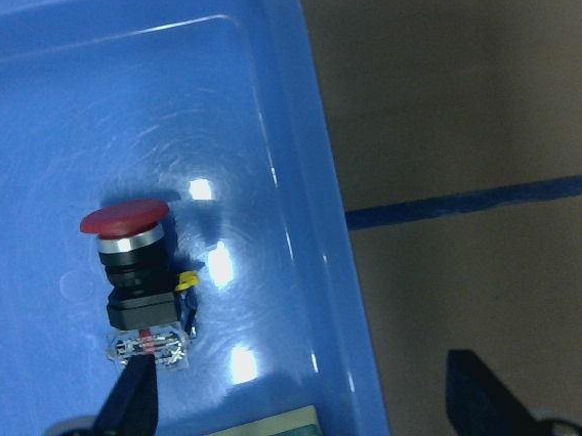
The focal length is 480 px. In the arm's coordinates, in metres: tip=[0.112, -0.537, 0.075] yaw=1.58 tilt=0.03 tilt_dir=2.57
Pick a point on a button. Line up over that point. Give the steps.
Button: pixel (137, 270)
Where the gripper would land: (284, 292)
Error right in the picture ≈ -0.067 m
Error up in the picture ≈ 0.020 m
Picture right, in the arm's axes = (cos(yaw), sin(yaw)) = (cos(1.58), sin(1.58)) = (-0.009, 1.000)
Picture up, in the arm's axes = (-sin(yaw), cos(yaw)) = (-1.000, -0.009)
Move = error right · picture right + error up · picture up = -0.067 · (-0.009, 1.000) + 0.020 · (-1.000, -0.009) = (-0.019, -0.067) m
Goal = tip + move = (0.112, -0.537) + (-0.019, -0.067) = (0.093, -0.604) m
Distance to move = √((-0.019)² + (-0.067)²) = 0.070 m
Already lined up (within 0.02 m)? 0.070 ≥ 0.02, so no
